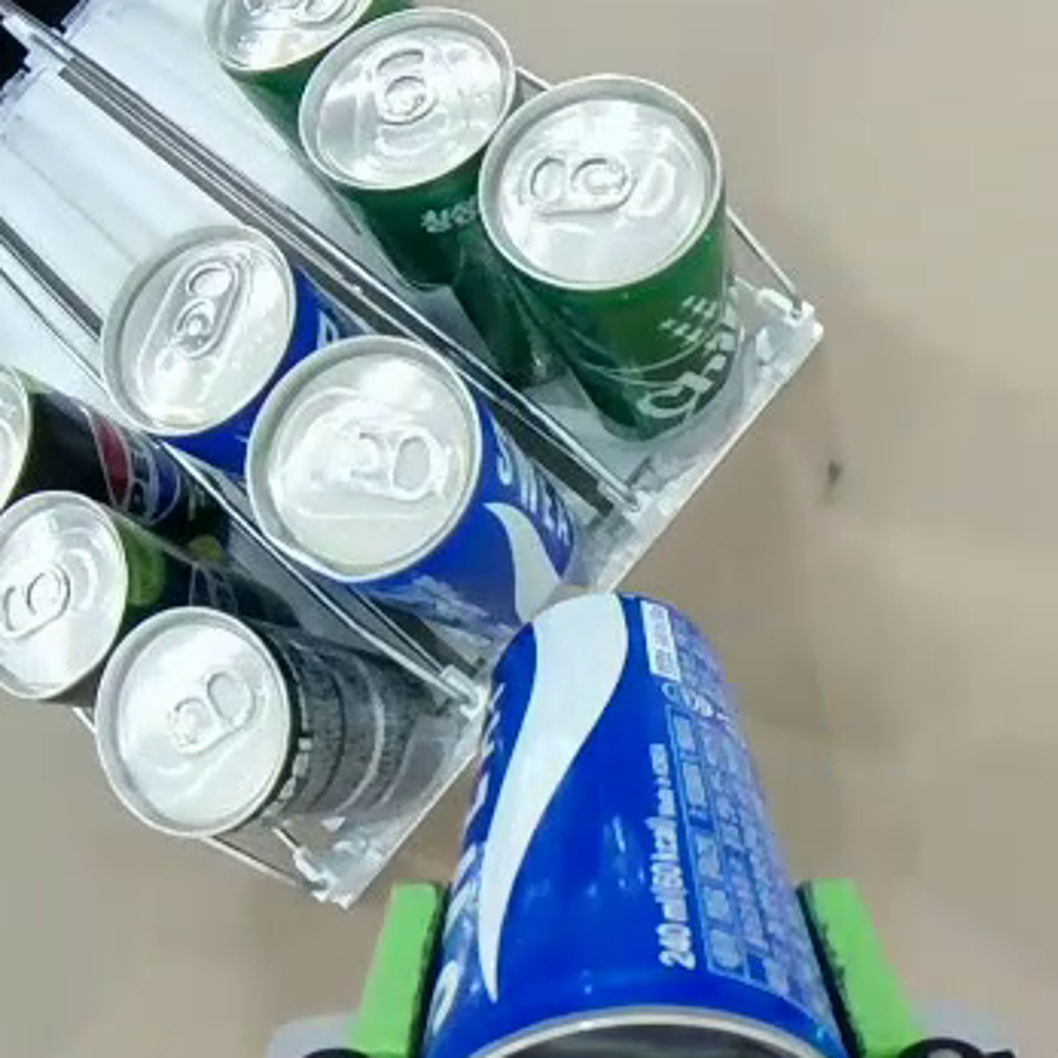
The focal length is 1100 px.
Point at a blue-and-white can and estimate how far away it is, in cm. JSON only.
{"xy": [620, 922], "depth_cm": 11.1}
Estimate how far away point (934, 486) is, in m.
0.346
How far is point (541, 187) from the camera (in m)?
0.224
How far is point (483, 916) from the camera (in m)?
0.121
